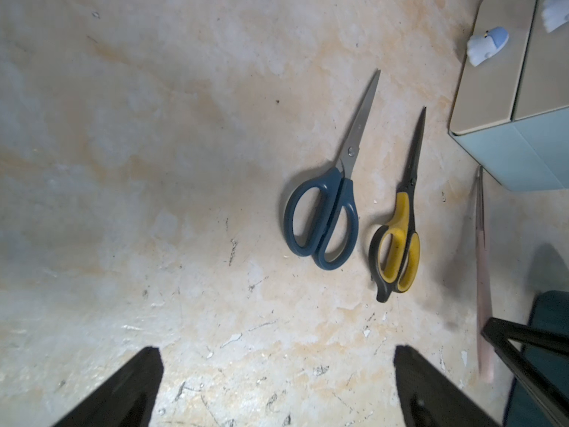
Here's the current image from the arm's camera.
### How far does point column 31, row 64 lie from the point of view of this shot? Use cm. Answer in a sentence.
In camera coordinates, point column 31, row 64 has a depth of 12.2 cm.

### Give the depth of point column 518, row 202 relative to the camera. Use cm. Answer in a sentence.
The distance between the lens and point column 518, row 202 is 33.5 cm.

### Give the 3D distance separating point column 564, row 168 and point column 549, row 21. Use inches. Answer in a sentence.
Measured point to point, point column 564, row 168 and point column 549, row 21 are 4.9 in apart.

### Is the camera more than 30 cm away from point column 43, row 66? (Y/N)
N

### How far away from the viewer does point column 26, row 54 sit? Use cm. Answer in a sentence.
The estimated depth of point column 26, row 54 from the camera is 12.1 cm.

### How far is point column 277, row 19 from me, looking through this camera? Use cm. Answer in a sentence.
Point column 277, row 19 appears at a camera distance of 18.0 cm.

